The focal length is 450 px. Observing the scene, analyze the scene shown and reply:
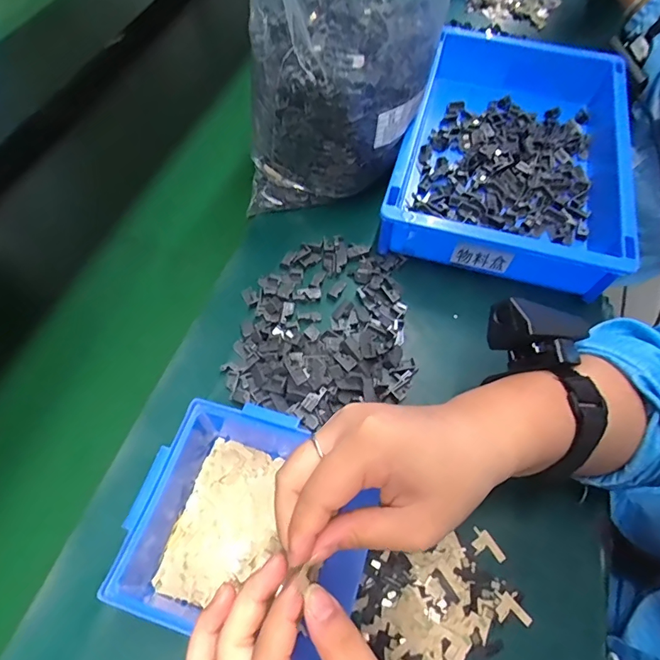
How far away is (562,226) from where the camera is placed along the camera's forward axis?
43.8 centimetres

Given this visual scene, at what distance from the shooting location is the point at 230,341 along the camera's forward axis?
0.385 metres

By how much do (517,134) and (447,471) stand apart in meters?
0.436

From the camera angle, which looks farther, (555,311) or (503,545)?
(555,311)

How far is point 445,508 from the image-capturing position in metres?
0.206

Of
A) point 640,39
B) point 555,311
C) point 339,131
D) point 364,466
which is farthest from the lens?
point 640,39

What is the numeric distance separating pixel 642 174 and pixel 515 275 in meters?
0.374

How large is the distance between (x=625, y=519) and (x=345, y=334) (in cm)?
33.9

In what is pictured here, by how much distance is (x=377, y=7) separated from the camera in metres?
0.383

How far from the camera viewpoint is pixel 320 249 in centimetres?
43.6

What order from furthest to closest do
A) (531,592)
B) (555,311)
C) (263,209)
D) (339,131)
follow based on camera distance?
1. (263,209)
2. (555,311)
3. (339,131)
4. (531,592)

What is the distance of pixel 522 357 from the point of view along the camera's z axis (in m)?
0.293

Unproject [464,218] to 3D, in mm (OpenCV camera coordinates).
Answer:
(133, -110, 441)

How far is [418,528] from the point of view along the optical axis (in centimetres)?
20.8

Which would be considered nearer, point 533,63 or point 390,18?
point 390,18

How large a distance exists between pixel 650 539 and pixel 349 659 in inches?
15.02

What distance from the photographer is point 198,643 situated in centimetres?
21.6

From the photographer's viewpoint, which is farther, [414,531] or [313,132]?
[313,132]

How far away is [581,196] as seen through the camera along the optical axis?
0.459 meters

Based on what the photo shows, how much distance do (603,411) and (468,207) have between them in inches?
9.88

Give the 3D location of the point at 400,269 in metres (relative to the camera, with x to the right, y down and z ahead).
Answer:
(0.068, -0.058, 0.432)

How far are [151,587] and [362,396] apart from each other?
19.3cm

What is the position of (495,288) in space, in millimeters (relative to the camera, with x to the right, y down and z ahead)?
(157, -40, 424)
